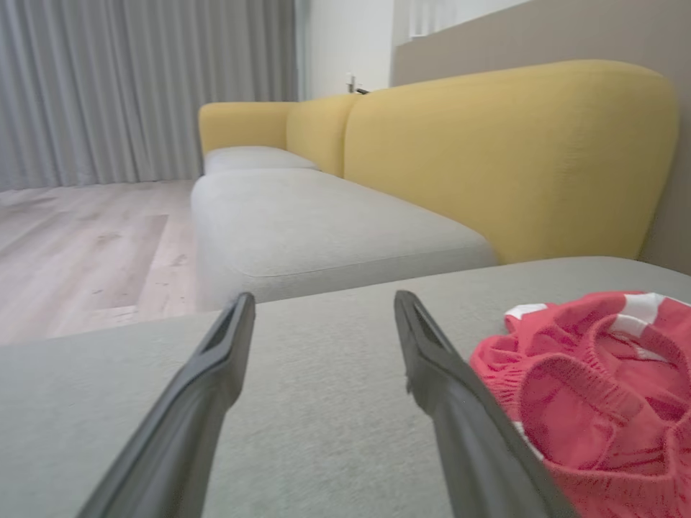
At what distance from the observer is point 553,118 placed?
66.9cm

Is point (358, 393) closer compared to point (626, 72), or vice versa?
point (358, 393)

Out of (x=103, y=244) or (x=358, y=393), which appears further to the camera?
(x=103, y=244)

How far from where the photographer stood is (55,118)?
2.784 metres

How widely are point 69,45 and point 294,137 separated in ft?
6.841

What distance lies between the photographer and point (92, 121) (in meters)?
2.895

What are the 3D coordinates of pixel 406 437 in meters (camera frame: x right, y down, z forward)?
(0.037, 0.108, 0.210)

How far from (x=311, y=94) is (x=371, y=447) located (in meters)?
3.242

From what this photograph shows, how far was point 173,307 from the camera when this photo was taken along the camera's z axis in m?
1.094

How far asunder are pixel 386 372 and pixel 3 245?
2.134m

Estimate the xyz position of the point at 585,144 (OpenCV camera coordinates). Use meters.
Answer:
(0.423, -0.202, 0.645)

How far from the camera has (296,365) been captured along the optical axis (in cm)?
27.1

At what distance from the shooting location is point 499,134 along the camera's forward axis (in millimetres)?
776

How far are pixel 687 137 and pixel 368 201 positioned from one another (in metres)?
0.659

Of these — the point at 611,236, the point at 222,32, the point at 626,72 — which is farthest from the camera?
the point at 222,32

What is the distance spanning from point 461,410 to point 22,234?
2.380 meters

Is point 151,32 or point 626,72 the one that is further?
point 151,32

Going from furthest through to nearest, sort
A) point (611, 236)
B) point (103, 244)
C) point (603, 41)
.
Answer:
point (103, 244) > point (603, 41) > point (611, 236)

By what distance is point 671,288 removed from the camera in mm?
458

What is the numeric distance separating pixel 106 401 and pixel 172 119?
3504 mm

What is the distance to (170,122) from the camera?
3.135m

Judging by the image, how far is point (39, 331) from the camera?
928 mm

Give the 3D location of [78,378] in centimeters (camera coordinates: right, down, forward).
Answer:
(-20.9, 9.3, 25.4)
